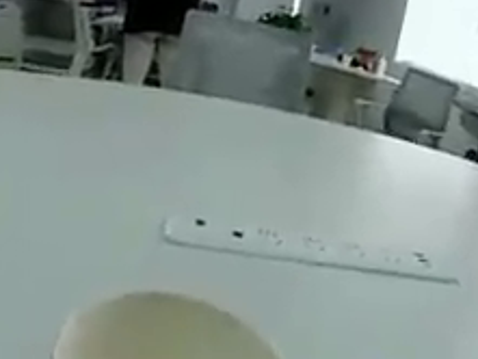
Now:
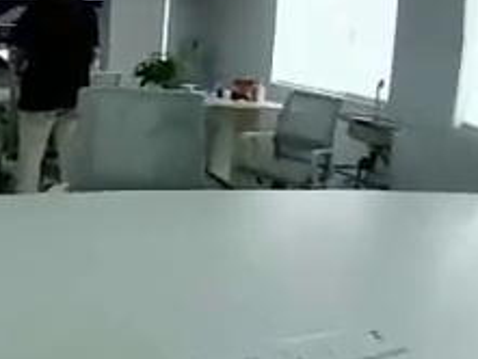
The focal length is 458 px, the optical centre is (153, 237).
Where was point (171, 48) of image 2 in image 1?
[303, 11]
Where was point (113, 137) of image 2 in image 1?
[210, 64]
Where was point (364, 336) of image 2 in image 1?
[408, 255]
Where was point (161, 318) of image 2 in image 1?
[186, 183]
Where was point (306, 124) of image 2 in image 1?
[418, 103]
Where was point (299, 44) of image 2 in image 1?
[428, 27]
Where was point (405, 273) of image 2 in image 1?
[475, 225]
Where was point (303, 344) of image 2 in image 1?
[334, 242]
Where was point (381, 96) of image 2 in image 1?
out of view
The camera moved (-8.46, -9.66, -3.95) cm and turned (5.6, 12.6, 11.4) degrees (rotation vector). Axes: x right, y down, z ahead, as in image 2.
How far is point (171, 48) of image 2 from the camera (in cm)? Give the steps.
In image 1: (303, 11)
Lens distortion: too large to triangulate
Depth by eye ≈ 597.3 cm
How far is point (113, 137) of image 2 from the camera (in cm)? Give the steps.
In image 1: (210, 64)
Lens distortion: too large to triangulate
Depth by eye ≈ 155.1 cm
